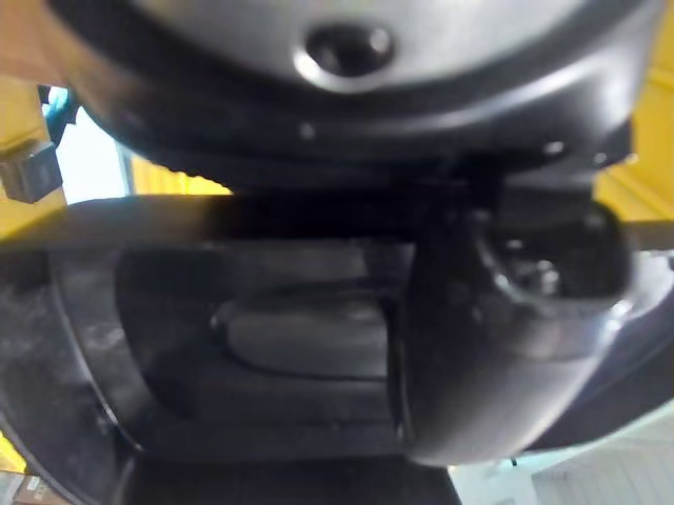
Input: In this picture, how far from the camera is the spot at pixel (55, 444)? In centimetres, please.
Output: Close to 9.3 centimetres.
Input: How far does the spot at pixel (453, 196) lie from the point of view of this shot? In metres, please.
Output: That's 0.051 metres.
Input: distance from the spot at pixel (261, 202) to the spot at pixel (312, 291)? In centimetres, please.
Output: Somewhere around 3.3 centimetres.
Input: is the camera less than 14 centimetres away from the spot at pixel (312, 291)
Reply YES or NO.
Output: YES.
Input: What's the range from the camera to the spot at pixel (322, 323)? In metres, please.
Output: Looks like 0.101 metres.
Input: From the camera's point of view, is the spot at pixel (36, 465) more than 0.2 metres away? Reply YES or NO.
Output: NO.
